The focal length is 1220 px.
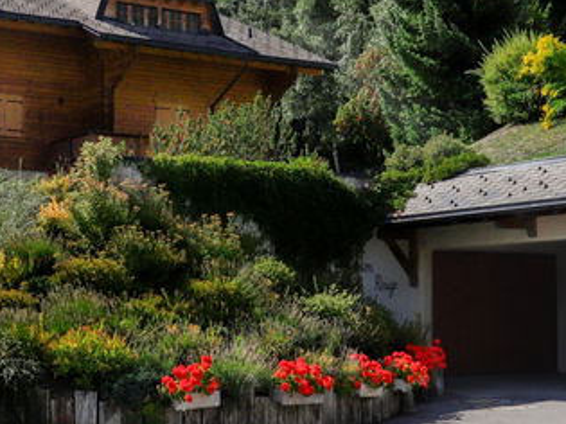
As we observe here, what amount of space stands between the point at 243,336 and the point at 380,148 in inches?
769

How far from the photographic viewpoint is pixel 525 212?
19.8 meters

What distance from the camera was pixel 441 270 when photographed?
2453cm

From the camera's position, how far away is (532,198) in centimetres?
1992

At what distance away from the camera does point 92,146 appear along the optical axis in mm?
20435

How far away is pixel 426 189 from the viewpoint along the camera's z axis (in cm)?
2347

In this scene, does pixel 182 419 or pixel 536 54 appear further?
pixel 536 54

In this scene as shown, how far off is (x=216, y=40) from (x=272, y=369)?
21899 millimetres

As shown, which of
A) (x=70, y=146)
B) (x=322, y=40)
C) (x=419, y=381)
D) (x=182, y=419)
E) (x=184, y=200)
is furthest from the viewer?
(x=322, y=40)

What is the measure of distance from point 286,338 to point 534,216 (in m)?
5.54

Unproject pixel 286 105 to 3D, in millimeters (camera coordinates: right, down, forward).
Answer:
(119, -3639, 41547)

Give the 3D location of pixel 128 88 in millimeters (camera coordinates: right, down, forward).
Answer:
(-4397, -3508, 34445)

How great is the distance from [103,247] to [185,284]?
1445 mm

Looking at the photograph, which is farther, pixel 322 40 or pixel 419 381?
pixel 322 40

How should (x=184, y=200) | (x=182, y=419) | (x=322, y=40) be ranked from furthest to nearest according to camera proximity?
1. (x=322, y=40)
2. (x=184, y=200)
3. (x=182, y=419)

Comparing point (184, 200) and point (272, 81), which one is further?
point (272, 81)

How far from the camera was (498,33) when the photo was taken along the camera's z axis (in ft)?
113

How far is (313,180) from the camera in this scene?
22.5 meters

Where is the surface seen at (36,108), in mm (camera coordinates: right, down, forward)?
(-6948, -2916, 33950)

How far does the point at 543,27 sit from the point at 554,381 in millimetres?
13161

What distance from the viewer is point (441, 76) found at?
34.8 metres

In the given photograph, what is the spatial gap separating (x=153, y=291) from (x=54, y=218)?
6.91 ft

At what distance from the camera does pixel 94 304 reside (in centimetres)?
1652
